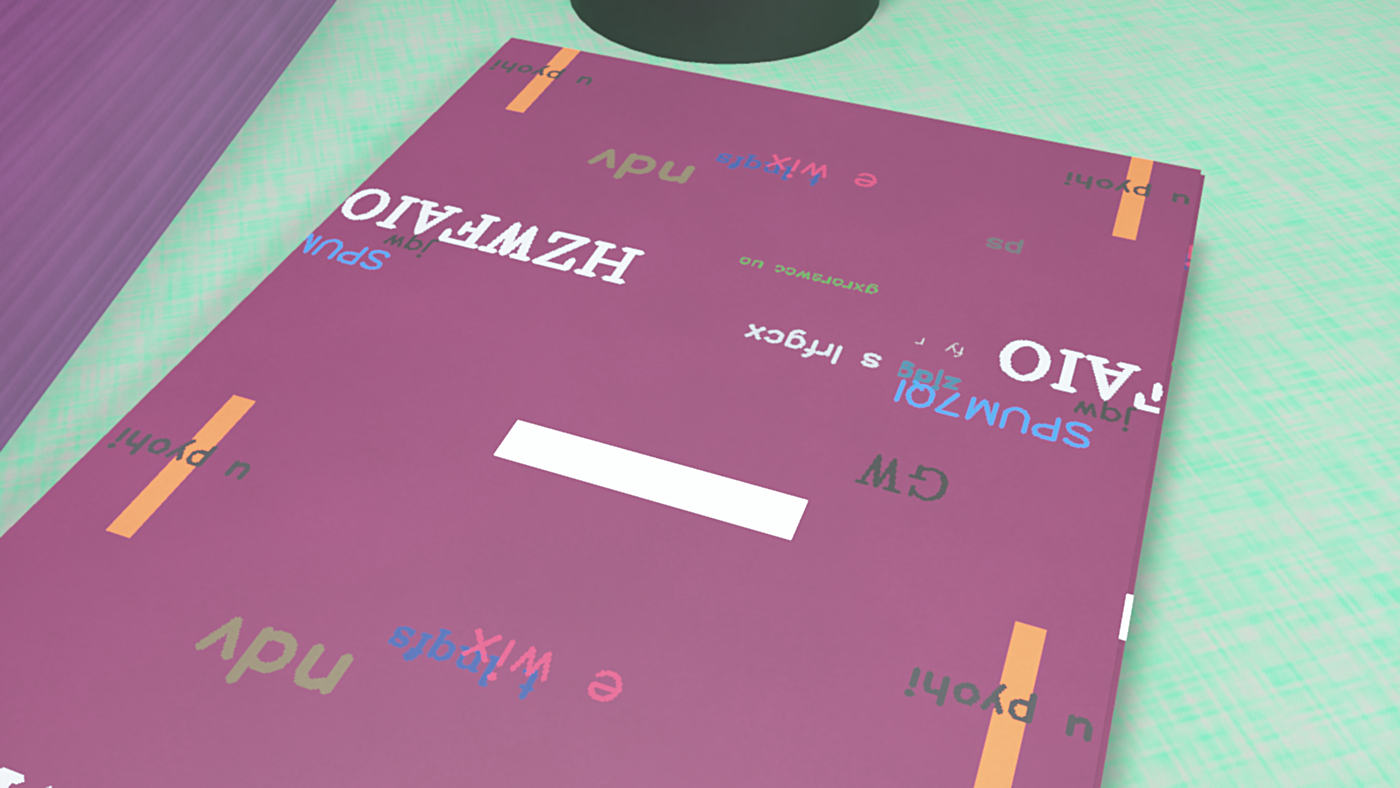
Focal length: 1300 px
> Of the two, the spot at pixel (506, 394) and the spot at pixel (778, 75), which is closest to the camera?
The spot at pixel (506, 394)
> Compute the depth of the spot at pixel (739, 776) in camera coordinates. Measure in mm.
Roughly 160 millimetres
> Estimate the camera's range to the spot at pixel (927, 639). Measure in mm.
Roughly 175 millimetres
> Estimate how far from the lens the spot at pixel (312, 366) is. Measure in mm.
Roughly 216 millimetres
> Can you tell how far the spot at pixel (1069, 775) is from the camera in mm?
Roughly 160 millimetres
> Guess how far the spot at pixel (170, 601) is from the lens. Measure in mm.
Roughly 180 millimetres
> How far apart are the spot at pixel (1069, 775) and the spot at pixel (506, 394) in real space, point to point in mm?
Roughly 103 millimetres
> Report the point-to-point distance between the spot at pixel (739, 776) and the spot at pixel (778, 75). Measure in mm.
Roughly 215 millimetres
